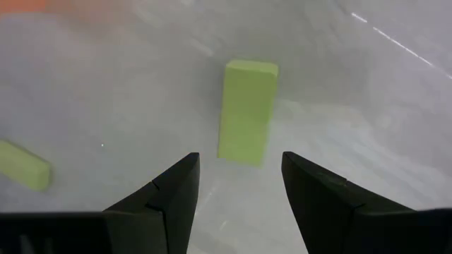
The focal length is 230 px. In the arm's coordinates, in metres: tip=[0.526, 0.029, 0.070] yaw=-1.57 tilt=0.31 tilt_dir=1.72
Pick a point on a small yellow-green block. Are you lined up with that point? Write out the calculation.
Small yellow-green block: at (246, 111)
Spot straight below the gripper: (260, 133)
Gap right in the image ≈ -0.009 m
Gap up in the image ≈ 0.014 m
Image right, in the arm's axes = (cos(yaw), sin(yaw)) = (cos(-1.57), sin(-1.57)) = (0.001, -1.000)
Image up, in the arm's axes = (-sin(yaw), cos(yaw)) = (1.000, 0.001)
Move = gap right × image right + gap up × image up = -0.009 × (0.001, -1.000) + 0.014 × (1.000, 0.001) = (0.014, 0.009) m
Goal = tip + move = (0.526, 0.029) + (0.014, 0.009) = (0.540, 0.038) m
Distance to move = √(0.014² + 0.009²) = 0.017 m
Lined up (within 0.02 m)? 0.017 < 0.02, so yes
